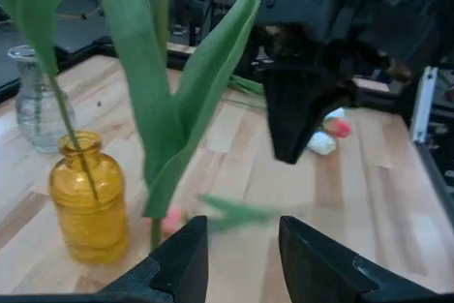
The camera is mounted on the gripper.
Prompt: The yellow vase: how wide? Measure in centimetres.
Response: The yellow vase is roughly 5.8 cm across.

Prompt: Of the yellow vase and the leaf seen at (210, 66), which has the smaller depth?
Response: Between the yellow vase and the leaf seen at (210, 66), the one more in the foreground is the leaf.

